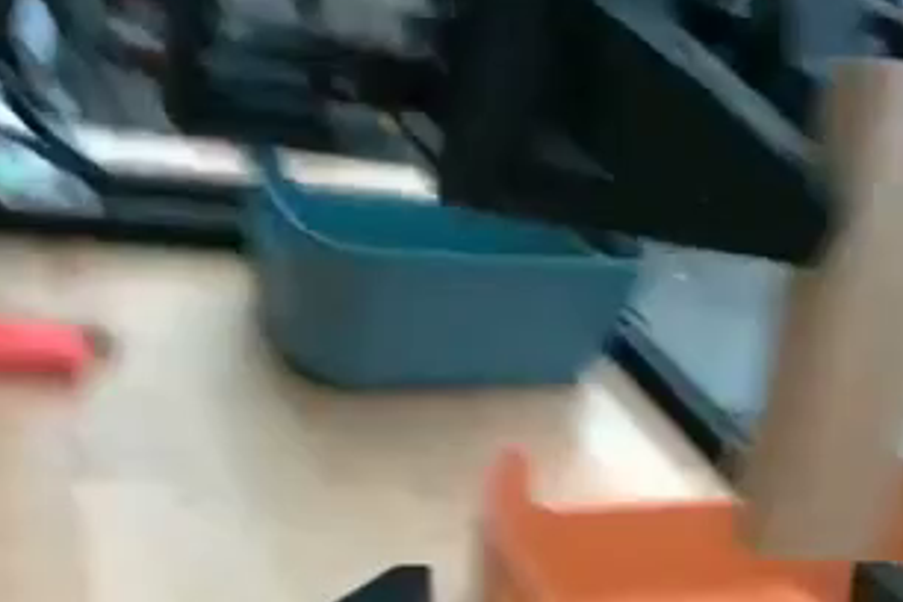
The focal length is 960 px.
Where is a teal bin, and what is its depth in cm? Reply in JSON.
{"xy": [420, 296], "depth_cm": 44.2}
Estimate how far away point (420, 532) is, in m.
0.391
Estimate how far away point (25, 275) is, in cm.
47.2
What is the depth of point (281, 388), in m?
0.454
